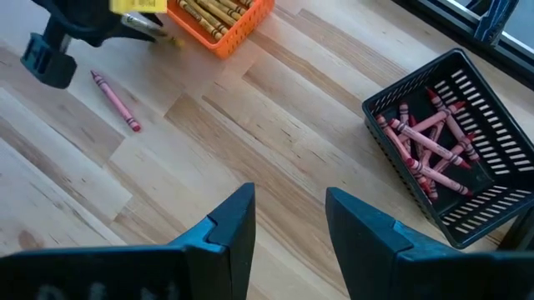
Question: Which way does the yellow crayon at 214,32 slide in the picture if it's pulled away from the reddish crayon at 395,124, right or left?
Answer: Left

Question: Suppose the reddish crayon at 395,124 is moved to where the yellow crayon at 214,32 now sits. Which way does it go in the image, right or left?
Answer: Left

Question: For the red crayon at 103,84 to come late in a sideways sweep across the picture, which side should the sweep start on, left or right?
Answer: Right

